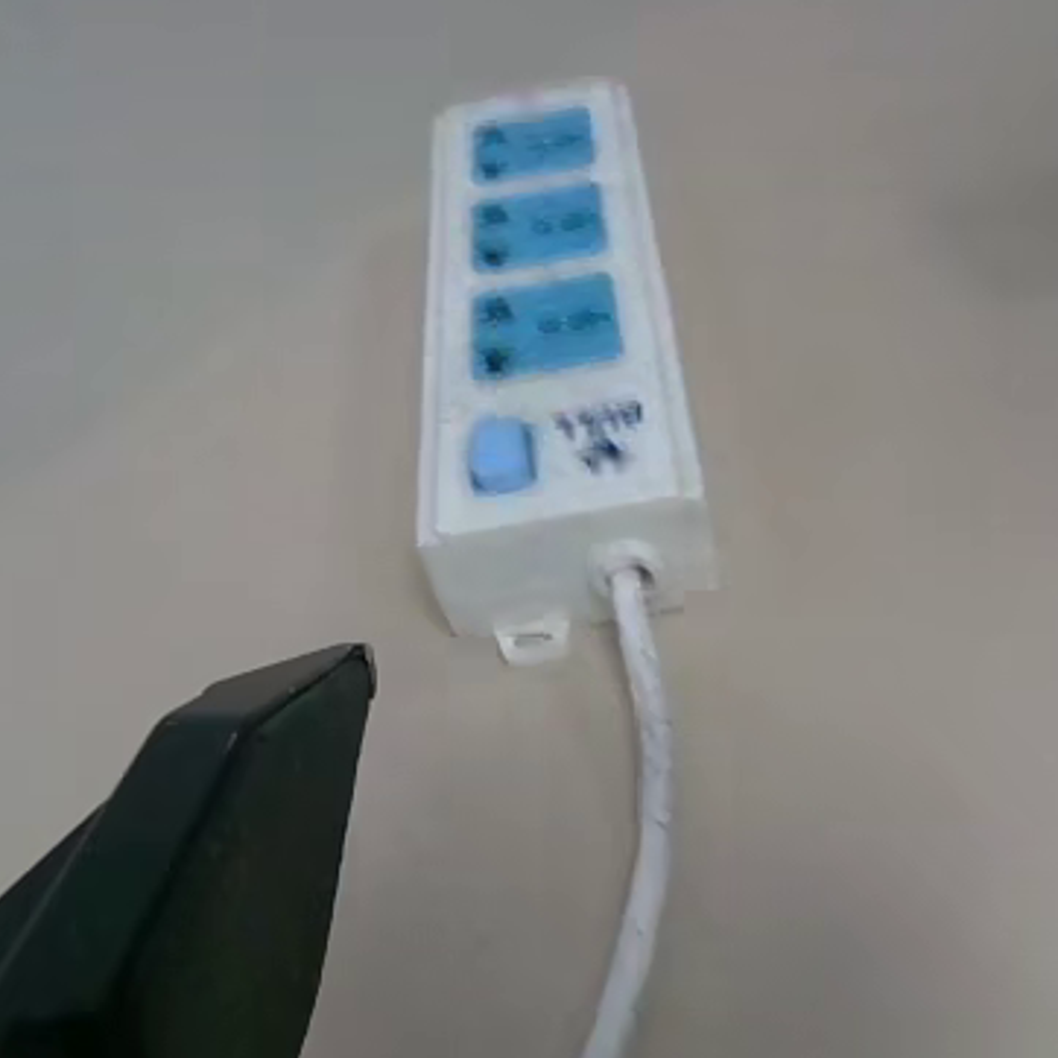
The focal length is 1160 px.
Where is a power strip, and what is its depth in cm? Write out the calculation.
Position in the image: (556, 466)
Endpoints: (425, 396), (675, 348)
Size in the image = √((675 - 425)² + (396 - 348)²) = 255 px
True size ≈ 5.3 cm
Distance = focal length · true size / size in the image = 1160 · 5.3 / 255 = 24.1 cm
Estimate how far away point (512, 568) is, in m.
0.223
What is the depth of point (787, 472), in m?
0.258
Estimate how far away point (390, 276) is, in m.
0.325
